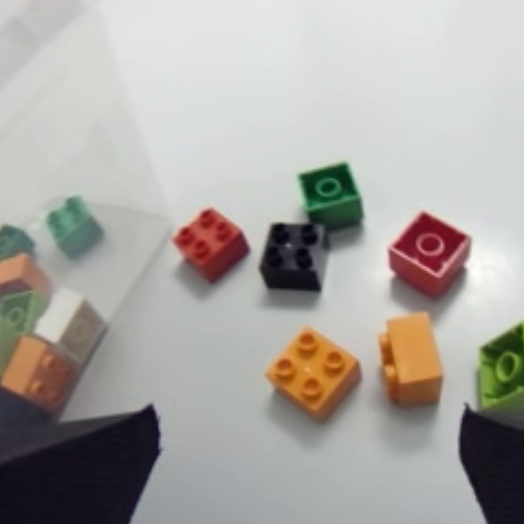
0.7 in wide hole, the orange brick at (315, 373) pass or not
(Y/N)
N
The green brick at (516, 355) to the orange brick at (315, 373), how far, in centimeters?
9.0
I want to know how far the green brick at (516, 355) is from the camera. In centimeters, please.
20.3
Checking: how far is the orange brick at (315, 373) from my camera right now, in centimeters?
22.5
